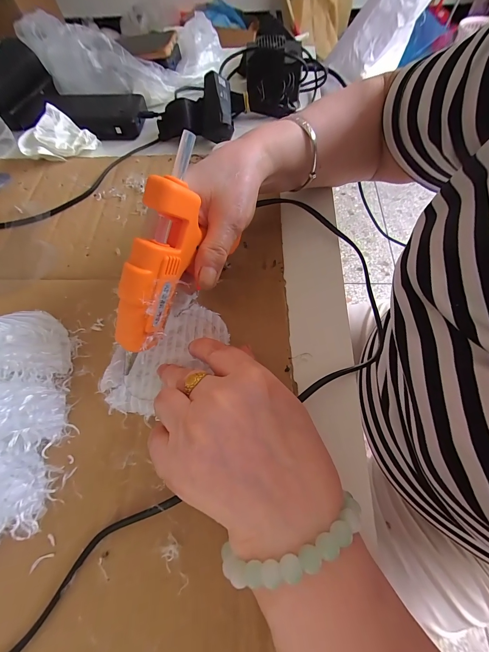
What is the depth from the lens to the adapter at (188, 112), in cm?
33.9
